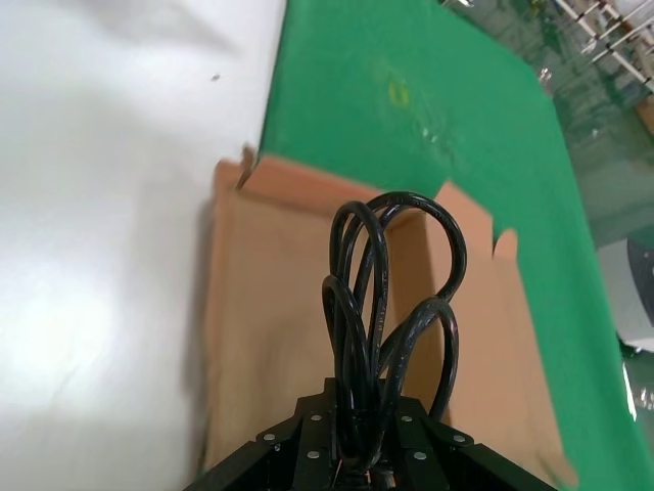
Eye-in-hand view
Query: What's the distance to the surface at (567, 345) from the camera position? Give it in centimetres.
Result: Roughly 53.9 cm.
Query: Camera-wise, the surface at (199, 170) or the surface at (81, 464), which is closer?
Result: The surface at (81, 464) is closer to the camera.
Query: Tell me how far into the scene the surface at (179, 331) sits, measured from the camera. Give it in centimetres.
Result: Roughly 29.4 cm.
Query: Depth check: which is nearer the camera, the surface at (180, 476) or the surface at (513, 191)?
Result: The surface at (180, 476) is closer.
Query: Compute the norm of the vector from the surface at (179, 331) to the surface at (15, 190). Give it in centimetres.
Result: My estimate is 15.0 cm.
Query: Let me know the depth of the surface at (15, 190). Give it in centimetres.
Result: Depth: 27.7 cm.
